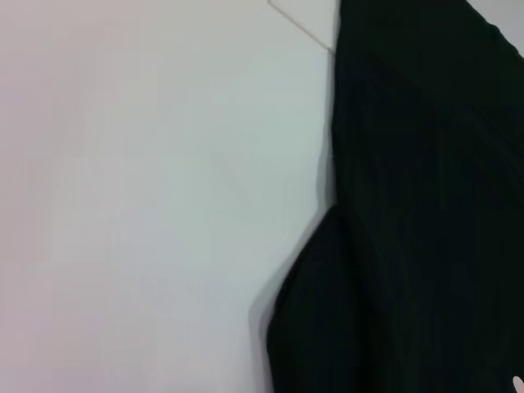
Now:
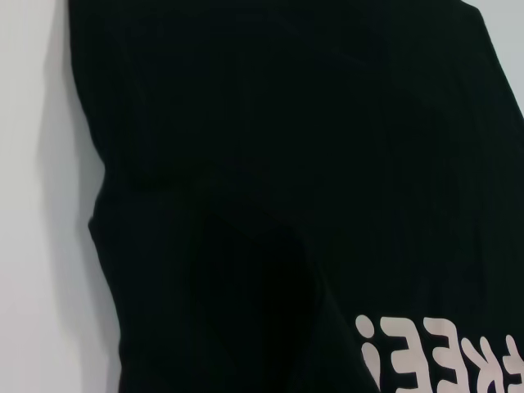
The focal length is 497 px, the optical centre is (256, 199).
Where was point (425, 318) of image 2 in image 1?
out of view
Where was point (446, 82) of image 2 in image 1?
out of view
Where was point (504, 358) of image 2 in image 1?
out of view
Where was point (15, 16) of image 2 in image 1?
[302, 70]
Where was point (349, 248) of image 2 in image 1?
[506, 315]
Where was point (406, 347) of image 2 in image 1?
out of view
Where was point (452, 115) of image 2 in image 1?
out of view
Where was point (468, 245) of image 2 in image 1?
out of view
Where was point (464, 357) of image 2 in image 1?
out of view
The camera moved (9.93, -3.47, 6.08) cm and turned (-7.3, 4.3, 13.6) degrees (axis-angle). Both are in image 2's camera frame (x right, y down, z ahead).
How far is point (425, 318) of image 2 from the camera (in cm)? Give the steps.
Same point in image 1: out of view, so can't triangulate
Depth ≈ 31.6 cm
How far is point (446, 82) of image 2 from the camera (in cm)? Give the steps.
Same point in image 1: out of view, so can't triangulate
Depth ≈ 49.3 cm
